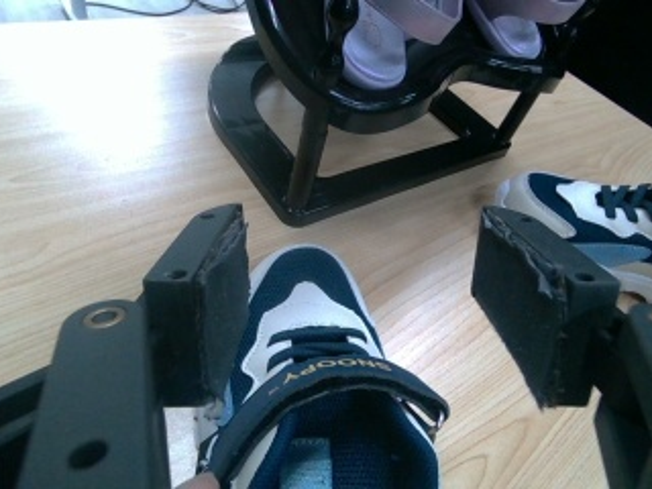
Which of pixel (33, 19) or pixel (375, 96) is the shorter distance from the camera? pixel (375, 96)
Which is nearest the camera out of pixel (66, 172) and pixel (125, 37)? pixel (66, 172)
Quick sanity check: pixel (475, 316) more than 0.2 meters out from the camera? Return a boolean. true
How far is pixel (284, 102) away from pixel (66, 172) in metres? 0.195 meters
